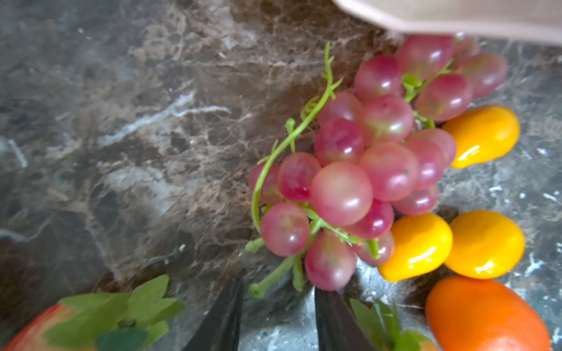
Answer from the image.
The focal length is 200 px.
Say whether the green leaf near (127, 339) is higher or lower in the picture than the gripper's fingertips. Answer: Lower
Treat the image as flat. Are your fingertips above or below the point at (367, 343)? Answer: Above
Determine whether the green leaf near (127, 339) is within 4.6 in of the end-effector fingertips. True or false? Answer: True
